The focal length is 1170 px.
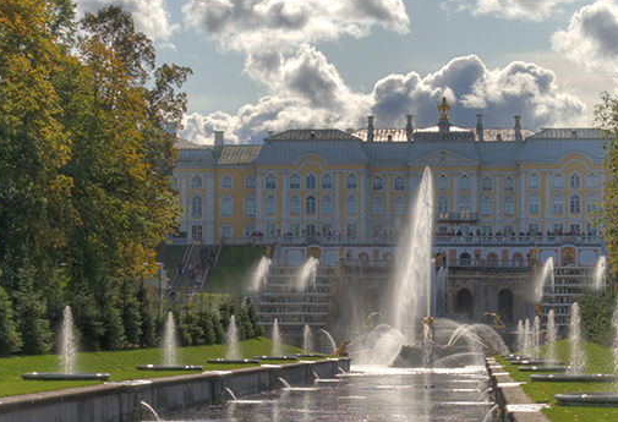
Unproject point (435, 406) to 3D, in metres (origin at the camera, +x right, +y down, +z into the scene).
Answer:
(2.55, 3.96, 23.36)

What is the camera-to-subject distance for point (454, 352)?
48.6 metres

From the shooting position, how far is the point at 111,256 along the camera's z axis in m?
35.3

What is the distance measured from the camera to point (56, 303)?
32677 millimetres

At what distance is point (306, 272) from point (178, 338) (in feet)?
129

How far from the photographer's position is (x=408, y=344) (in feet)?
164

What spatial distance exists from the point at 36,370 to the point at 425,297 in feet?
166

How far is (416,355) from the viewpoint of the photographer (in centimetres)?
4375

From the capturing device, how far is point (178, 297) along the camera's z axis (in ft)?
189

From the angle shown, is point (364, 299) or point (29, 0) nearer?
point (29, 0)

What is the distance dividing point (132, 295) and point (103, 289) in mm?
1688

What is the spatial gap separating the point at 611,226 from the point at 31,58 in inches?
827

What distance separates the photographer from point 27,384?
65.9 ft

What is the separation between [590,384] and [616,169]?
20597 millimetres

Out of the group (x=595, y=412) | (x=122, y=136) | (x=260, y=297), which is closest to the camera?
(x=595, y=412)

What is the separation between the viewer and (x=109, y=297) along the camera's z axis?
35258 millimetres

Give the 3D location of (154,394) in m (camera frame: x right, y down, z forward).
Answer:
(-2.75, 3.28, 20.89)

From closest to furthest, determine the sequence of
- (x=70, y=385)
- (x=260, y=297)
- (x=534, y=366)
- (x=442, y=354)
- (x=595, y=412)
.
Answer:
1. (x=595, y=412)
2. (x=70, y=385)
3. (x=534, y=366)
4. (x=442, y=354)
5. (x=260, y=297)

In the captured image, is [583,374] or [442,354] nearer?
[583,374]

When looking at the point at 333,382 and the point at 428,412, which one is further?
the point at 333,382

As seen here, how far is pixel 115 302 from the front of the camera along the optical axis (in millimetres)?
35371

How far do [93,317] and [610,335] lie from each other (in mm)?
18508

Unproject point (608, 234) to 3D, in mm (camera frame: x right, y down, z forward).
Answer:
(10909, 843, 41966)
